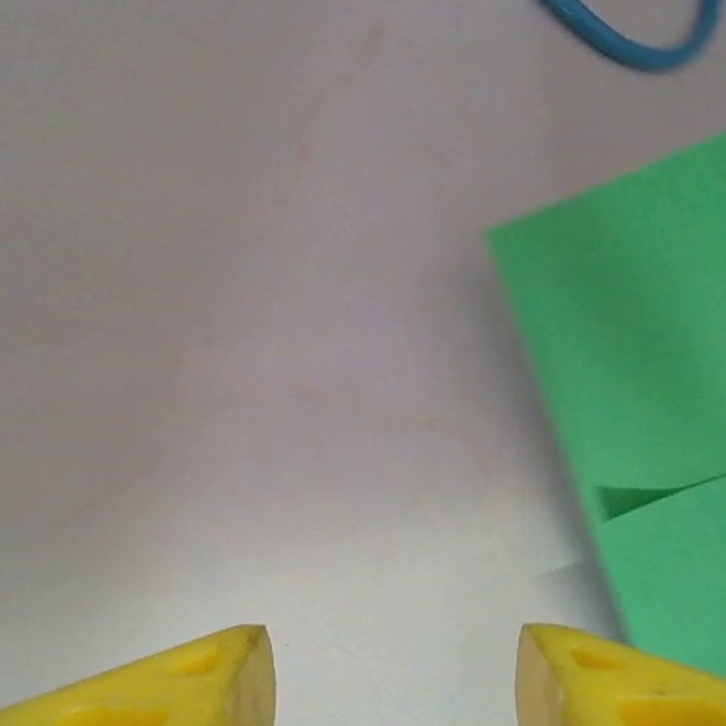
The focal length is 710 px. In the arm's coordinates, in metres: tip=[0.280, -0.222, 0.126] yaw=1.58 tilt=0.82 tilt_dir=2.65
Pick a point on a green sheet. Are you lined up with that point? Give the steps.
Green sheet: pixel (691, 297)
Going straight down, the gripper lands at: (204, 620)
Error right in the picture ≈ 0.122 m
Error up in the picture ≈ 0.090 m
Picture right, in the arm's axes = (cos(yaw), sin(yaw)) = (cos(1.58), sin(1.58)) = (-0.009, 1.000)
Picture up, in the arm's axes = (-sin(yaw), cos(yaw)) = (-1.000, -0.009)
Move = error right · picture right + error up · picture up = 0.122 · (-0.009, 1.000) + 0.090 · (-1.000, -0.009) = (-0.091, 0.121) m
Goal = tip + move = (0.280, -0.222) + (-0.091, 0.121) = (0.189, -0.101) m
Length of the move = √((-0.091)² + 0.121²) = 0.151 m
Lined up (within 0.02 m)? 0.151 ≥ 0.02, so no
